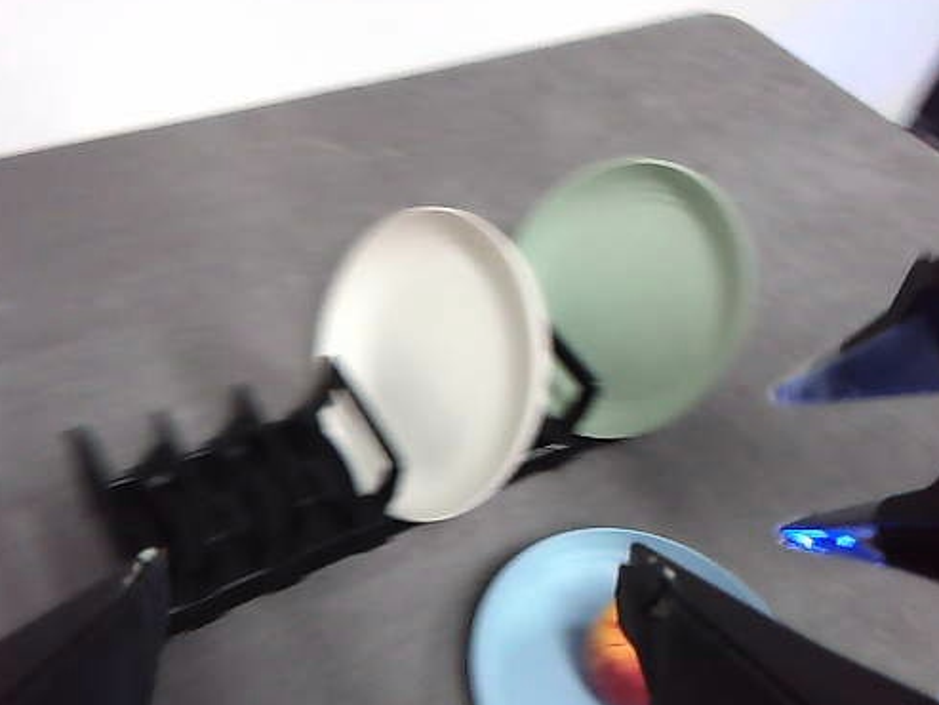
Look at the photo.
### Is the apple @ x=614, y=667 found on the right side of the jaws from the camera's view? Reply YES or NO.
YES

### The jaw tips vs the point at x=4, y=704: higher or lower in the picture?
higher

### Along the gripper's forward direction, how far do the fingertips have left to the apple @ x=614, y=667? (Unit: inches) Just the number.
11.4

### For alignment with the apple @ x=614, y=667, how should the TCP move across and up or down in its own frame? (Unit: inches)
4.8 right and 9.4 down

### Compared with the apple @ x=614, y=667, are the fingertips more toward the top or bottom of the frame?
top

